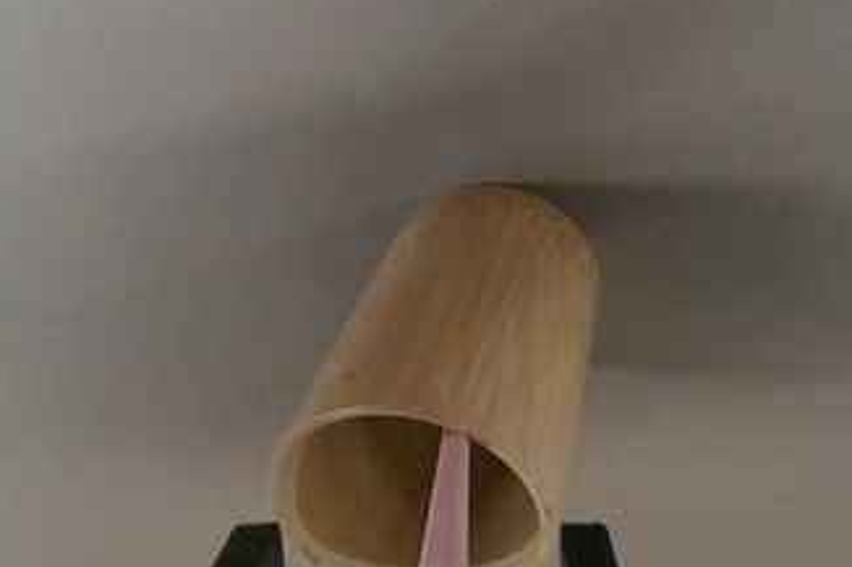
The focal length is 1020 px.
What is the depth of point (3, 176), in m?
0.411
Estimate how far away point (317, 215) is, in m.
0.388
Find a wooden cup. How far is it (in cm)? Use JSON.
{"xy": [466, 338], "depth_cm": 29.0}
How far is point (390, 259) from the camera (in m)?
0.348
